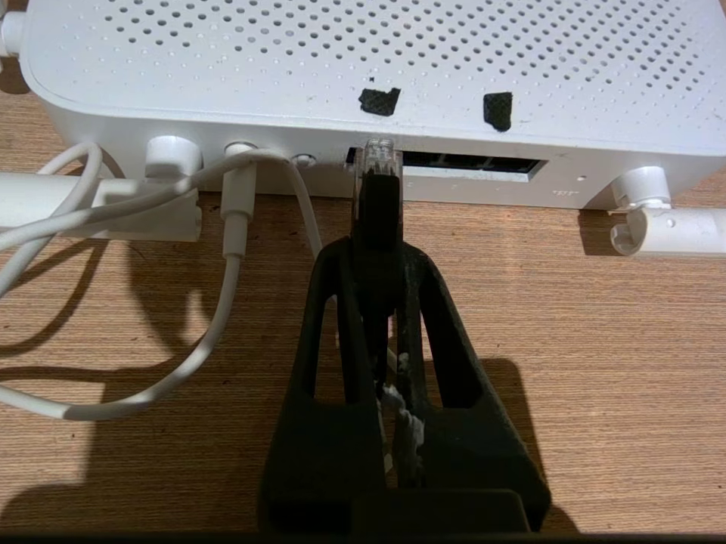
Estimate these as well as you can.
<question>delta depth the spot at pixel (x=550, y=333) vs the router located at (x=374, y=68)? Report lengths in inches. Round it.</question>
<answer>Something like 1 inch.</answer>
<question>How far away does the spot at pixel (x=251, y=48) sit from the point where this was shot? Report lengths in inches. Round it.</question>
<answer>Maybe 5 inches.</answer>
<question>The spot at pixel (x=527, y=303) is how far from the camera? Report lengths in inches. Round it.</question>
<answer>6 inches.</answer>
